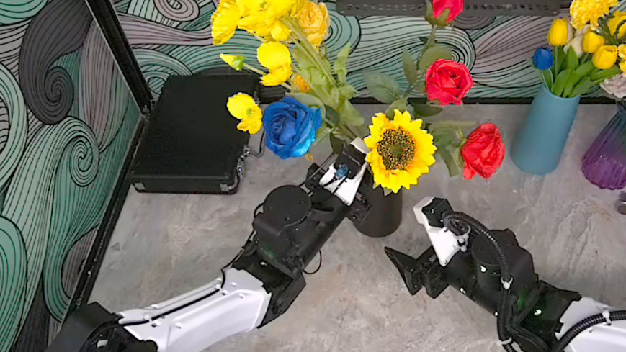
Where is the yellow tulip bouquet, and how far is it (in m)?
(568, 65), 0.891 m
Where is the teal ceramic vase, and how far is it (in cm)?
(542, 138), 104.1 cm
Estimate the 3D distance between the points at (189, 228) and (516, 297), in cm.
66.1
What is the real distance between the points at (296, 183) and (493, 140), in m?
0.509
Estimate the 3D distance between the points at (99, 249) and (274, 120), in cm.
66.9
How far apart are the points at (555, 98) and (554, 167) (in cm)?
21.0
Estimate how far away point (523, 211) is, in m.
1.047
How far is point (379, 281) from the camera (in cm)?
94.7
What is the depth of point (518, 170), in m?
1.113
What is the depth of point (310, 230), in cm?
64.8
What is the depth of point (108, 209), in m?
1.105
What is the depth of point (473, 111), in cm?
124.0
